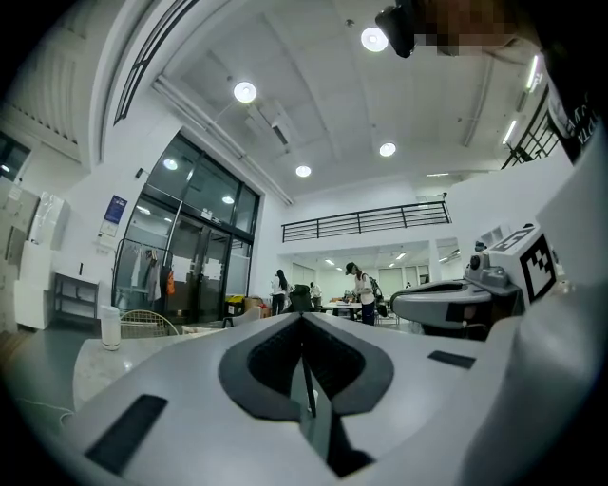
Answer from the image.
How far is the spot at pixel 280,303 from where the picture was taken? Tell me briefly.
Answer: Around 362 cm.
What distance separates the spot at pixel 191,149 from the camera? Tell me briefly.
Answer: It's about 283 cm away.
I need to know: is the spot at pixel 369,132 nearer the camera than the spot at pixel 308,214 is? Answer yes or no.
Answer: Yes
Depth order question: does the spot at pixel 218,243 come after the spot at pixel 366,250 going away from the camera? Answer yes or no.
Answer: No
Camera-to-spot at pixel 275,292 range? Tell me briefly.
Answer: Its depth is about 373 cm.
